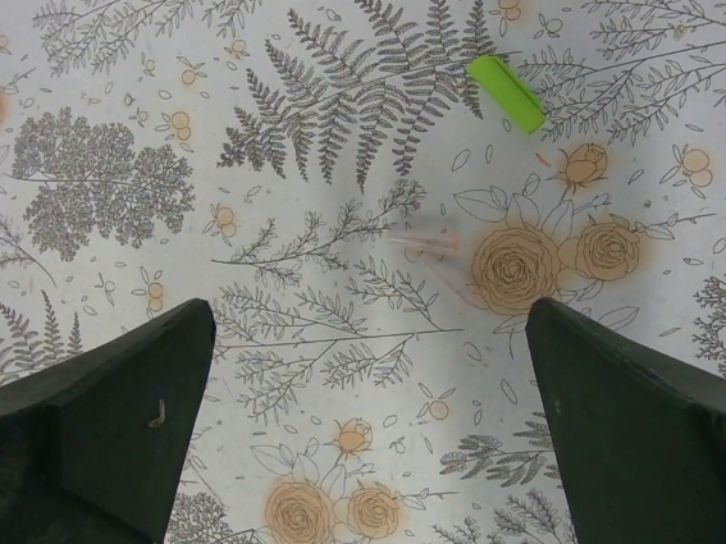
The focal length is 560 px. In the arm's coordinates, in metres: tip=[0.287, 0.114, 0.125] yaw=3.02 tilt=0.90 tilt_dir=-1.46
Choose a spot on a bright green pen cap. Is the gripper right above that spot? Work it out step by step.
Bright green pen cap: at (489, 69)
Spot straight below the gripper: (444, 280)
Offset right in the image ≈ 0.023 m
Offset up in the image ≈ 0.095 m
Image right, in the arm's axes = (cos(yaw), sin(yaw)) = (cos(3.02), sin(3.02)) = (-0.993, 0.121)
Image up, in the arm's axes = (-sin(yaw), cos(yaw)) = (-0.121, -0.993)
Move = offset right · image right + offset up · image up = 0.023 · (-0.993, 0.121) + 0.095 · (-0.121, -0.993) = (-0.034, -0.092) m
Goal = tip + move = (0.287, 0.114) + (-0.034, -0.092) = (0.253, 0.022) m
Distance to move = √((-0.034)² + (-0.092)²) = 0.098 m
Lined up (within 0.02 m)? 0.098 ≥ 0.02, so no
